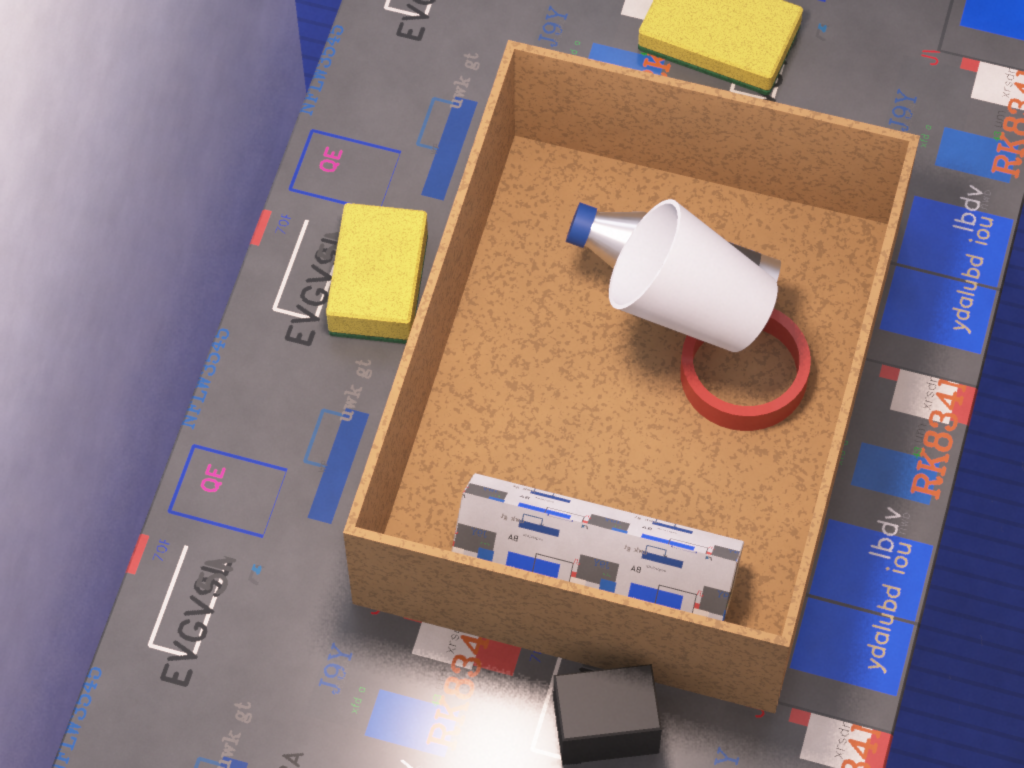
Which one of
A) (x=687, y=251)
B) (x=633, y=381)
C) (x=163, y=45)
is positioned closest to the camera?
(x=687, y=251)

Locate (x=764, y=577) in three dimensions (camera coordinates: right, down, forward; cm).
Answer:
(17.5, 13.4, 206.6)

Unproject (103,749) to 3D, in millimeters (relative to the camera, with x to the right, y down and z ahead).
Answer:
(-276, 247, 2014)

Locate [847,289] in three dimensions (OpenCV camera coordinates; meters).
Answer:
(0.244, -0.069, 2.170)

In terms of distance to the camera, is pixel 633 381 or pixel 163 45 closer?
pixel 633 381

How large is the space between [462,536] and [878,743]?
12.40 inches

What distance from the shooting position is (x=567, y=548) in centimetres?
203.0

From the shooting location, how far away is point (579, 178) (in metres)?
2.21

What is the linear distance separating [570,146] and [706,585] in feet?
1.26

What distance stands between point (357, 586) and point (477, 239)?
293 mm

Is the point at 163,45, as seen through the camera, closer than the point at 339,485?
No

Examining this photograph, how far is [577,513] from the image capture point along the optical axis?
2034mm

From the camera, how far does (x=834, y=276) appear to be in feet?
7.13

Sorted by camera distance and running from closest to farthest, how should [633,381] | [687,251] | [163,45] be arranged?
[687,251]
[633,381]
[163,45]

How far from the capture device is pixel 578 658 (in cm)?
203.5

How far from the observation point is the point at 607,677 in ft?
6.51

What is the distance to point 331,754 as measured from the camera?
79.21 inches

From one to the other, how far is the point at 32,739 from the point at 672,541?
2.595 feet

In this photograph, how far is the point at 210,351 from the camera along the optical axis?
215.3cm

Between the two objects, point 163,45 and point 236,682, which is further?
point 163,45

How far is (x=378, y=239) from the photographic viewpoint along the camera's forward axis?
7.065ft

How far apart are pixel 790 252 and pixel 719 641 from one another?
36.5 centimetres

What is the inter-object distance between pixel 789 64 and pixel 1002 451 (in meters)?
0.73
